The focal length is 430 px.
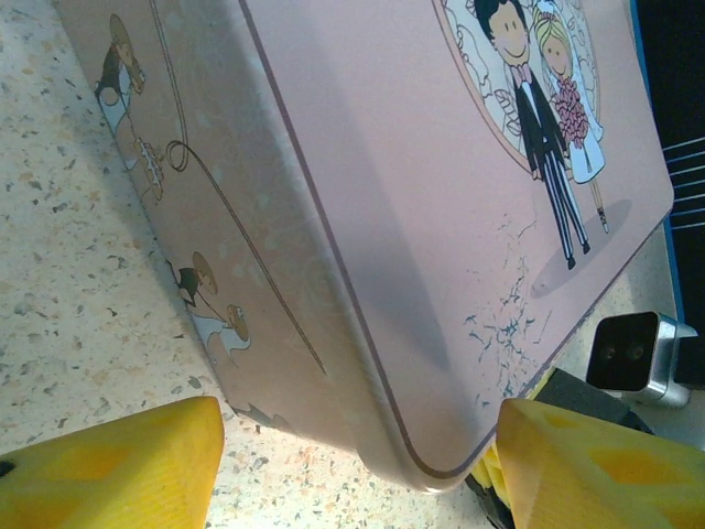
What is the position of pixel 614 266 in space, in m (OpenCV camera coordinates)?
(0.100, 0.001, 0.162)

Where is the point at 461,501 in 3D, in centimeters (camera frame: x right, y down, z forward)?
(5.6, 12.2, 21.8)

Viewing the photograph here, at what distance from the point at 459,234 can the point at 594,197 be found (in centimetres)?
8.8

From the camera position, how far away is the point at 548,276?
12.8 centimetres

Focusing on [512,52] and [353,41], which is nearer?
[353,41]

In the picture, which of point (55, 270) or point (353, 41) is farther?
point (55, 270)

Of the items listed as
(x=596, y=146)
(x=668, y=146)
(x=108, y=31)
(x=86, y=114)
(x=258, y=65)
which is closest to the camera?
(x=258, y=65)

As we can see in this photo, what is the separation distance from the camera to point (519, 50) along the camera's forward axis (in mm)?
136

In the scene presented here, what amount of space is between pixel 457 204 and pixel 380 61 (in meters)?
0.037

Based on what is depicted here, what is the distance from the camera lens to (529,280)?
12.0cm

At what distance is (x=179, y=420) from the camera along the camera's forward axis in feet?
0.257

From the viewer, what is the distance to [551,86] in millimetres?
148

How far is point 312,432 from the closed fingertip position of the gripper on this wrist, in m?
0.021

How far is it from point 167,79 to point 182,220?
3.7cm

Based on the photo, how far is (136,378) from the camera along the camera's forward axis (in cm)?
13.0

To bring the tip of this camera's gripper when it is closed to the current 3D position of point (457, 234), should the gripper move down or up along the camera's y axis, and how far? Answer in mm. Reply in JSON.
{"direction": "up", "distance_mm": 41}

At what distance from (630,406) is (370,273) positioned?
193 millimetres

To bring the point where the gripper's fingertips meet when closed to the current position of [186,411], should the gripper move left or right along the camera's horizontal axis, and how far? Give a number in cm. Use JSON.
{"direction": "left", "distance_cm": 3.3}

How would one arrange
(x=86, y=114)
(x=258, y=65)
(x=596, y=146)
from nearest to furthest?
(x=258, y=65) → (x=86, y=114) → (x=596, y=146)

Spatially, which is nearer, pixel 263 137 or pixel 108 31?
pixel 263 137

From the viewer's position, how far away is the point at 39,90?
12.4cm

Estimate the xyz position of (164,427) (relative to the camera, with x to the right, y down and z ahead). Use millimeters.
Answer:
(-33, 29, 76)

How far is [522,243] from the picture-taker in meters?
0.121

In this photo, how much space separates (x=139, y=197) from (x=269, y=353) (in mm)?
70

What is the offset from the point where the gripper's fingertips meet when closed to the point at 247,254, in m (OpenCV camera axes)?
(-0.025, -0.036, 0.003)

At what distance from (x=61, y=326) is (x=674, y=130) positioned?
0.720m

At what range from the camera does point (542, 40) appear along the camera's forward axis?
148 millimetres
